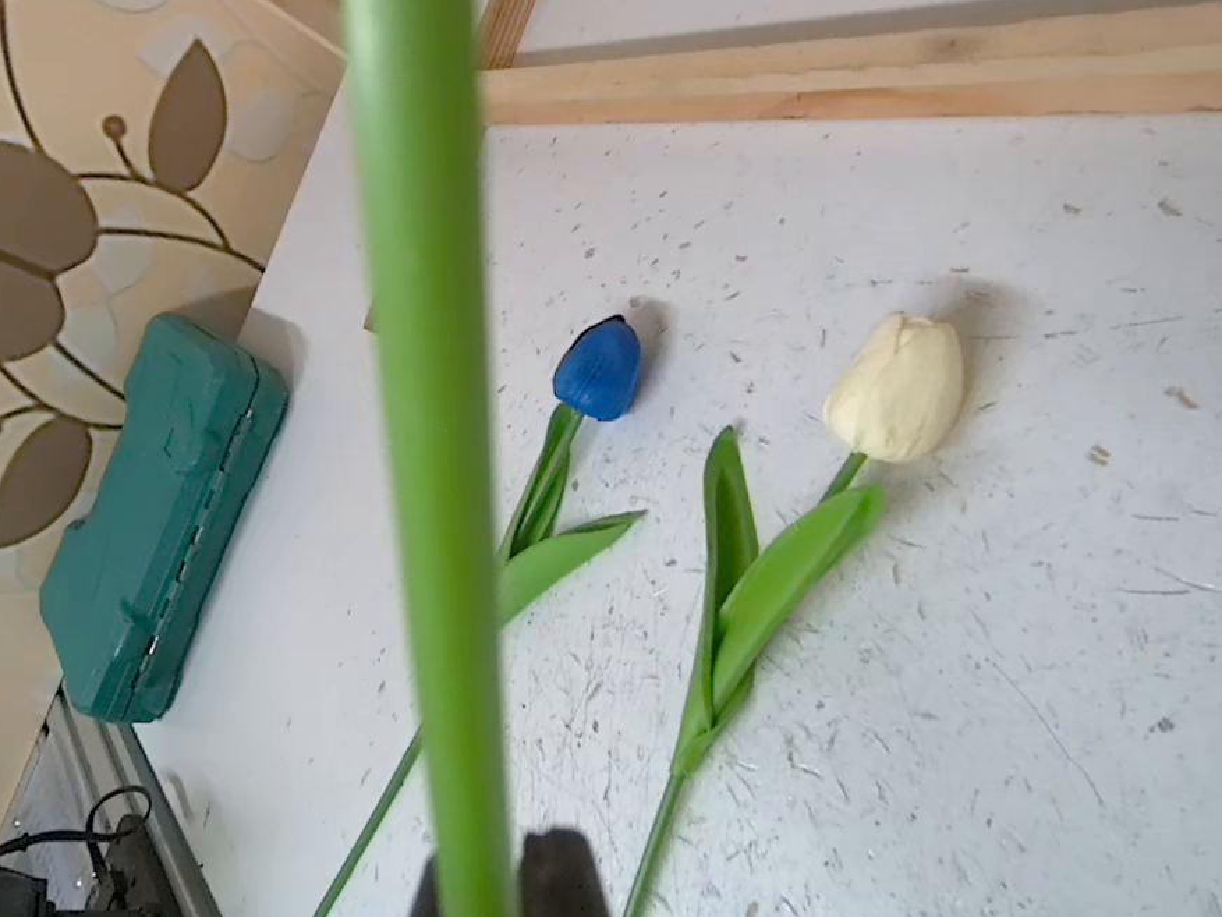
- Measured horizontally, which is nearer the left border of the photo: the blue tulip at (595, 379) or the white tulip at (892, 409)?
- the blue tulip
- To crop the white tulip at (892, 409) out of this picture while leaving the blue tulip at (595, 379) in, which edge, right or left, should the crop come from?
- right
